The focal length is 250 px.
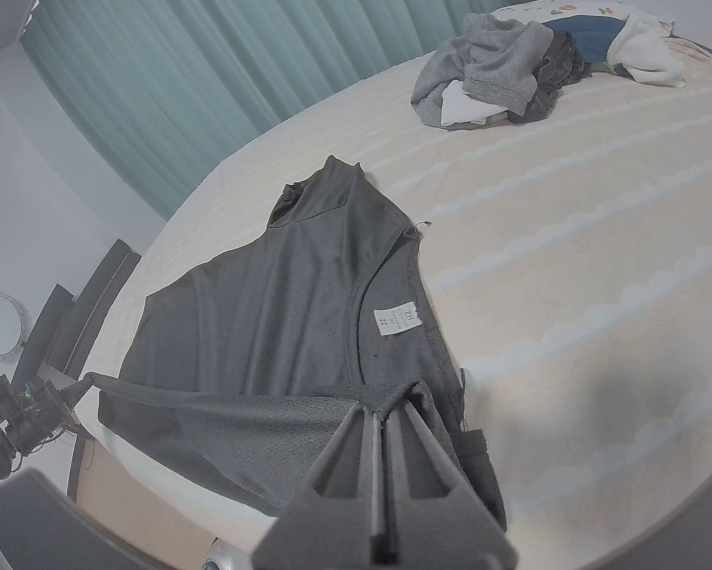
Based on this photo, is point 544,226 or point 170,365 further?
point 170,365

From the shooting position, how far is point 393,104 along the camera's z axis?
51.1 centimetres

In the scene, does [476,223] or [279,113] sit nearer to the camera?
[476,223]

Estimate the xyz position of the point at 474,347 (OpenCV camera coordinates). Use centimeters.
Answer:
(7.6, 4.1, 15.2)

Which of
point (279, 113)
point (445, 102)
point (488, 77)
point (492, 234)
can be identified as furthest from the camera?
point (279, 113)

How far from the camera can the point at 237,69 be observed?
1.132 metres

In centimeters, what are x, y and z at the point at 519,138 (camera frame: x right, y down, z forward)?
(19.7, -17.6, 24.1)

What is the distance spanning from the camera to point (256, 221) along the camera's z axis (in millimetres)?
440

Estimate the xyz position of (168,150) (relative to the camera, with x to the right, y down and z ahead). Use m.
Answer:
(-1.490, -1.015, 1.566)

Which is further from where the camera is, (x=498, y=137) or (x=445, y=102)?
(x=445, y=102)

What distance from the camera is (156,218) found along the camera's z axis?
81.49 inches

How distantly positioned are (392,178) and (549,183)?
0.611 feet

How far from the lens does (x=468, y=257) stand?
7.52 inches

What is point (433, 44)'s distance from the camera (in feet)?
3.204

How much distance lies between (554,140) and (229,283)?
456 mm

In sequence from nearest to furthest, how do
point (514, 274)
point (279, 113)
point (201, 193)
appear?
point (514, 274), point (201, 193), point (279, 113)

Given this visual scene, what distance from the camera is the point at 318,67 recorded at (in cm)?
113.3

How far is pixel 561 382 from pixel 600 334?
0.040m

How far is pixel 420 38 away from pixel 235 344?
160.9 cm

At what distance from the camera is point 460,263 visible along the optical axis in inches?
7.56

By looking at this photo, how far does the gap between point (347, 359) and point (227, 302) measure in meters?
0.210

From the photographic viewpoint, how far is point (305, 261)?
278mm

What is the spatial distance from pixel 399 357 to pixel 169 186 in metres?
2.528
